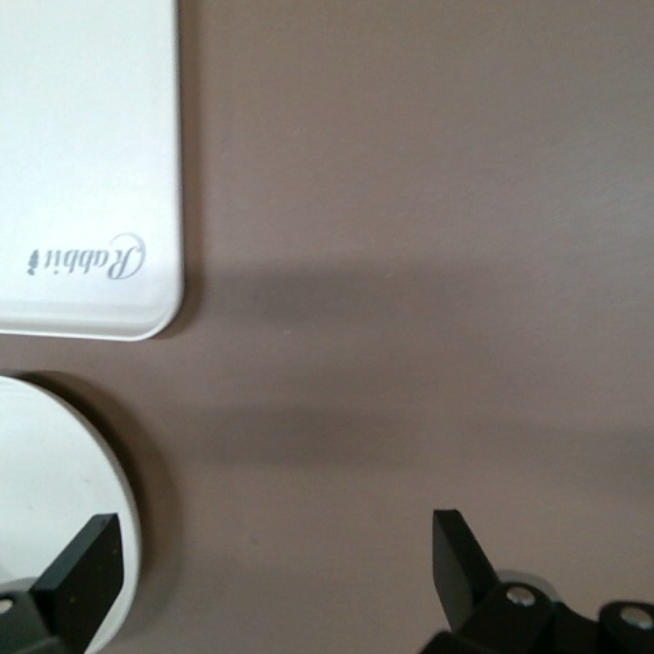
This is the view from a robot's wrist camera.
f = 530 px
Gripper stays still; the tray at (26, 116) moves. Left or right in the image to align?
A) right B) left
A
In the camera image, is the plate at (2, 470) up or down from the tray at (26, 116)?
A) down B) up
A
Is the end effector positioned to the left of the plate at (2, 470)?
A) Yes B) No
B
